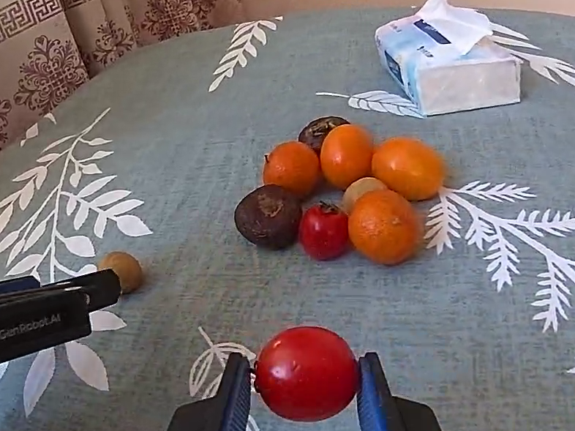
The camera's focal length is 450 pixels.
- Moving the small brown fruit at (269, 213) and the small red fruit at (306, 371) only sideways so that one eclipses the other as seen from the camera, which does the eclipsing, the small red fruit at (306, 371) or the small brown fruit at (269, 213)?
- The small red fruit
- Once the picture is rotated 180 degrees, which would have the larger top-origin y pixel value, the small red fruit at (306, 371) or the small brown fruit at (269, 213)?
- The small brown fruit
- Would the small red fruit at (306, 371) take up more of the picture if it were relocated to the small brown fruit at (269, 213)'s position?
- No
